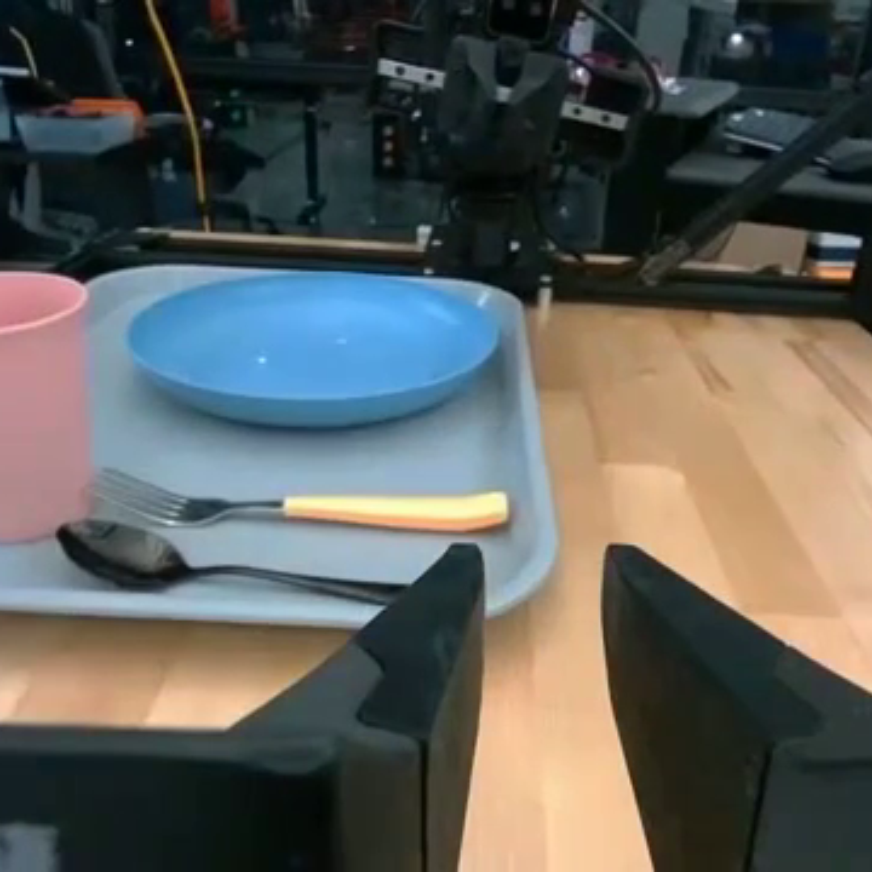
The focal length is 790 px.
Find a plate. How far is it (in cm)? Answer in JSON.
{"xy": [308, 350], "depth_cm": 56.8}
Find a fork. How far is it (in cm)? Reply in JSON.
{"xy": [480, 509], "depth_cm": 38.2}
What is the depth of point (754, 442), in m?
0.483
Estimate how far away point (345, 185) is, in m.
3.278
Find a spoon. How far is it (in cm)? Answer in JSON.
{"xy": [119, 553], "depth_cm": 33.8}
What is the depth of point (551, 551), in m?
0.341
